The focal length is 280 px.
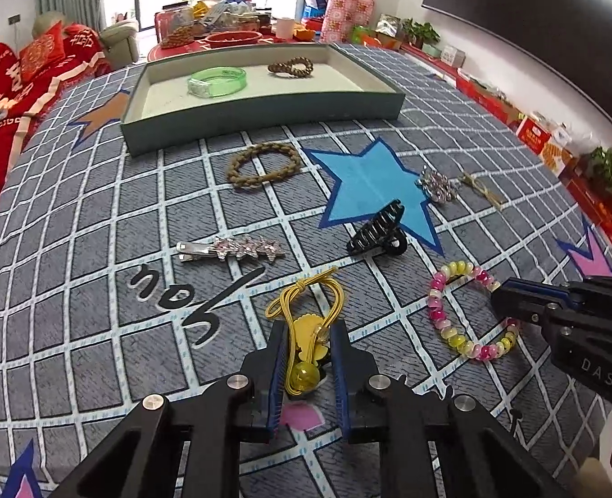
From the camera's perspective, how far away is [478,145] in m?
0.29

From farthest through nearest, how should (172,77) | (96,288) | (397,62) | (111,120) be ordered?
(397,62), (172,77), (111,120), (96,288)

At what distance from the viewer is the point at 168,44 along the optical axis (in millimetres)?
833

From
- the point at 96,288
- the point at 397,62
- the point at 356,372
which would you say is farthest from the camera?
the point at 397,62

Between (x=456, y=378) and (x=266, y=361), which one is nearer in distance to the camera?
(x=266, y=361)

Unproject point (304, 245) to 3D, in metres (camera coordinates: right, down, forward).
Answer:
(-0.001, -0.002, 0.171)

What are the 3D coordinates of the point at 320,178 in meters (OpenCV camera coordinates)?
(0.011, -0.054, 0.209)

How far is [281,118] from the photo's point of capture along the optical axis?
243 mm

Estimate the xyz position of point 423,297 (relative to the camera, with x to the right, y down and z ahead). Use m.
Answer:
(0.072, 0.029, 0.157)

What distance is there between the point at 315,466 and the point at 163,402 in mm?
81

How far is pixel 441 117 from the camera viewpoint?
1.056 feet

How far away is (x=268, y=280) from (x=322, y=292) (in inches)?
1.21

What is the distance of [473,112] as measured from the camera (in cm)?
37.0

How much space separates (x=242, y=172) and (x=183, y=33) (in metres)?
1.16

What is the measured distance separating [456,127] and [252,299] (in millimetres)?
341

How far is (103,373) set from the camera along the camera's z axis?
109mm

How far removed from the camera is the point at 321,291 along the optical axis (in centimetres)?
15.3

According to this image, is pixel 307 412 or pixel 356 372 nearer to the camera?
pixel 356 372

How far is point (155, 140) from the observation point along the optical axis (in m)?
0.21

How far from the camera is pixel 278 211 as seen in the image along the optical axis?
0.18 meters

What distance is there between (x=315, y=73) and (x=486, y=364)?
0.40 m

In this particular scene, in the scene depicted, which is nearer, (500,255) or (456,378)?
(456,378)

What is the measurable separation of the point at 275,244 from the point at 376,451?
4.99 inches
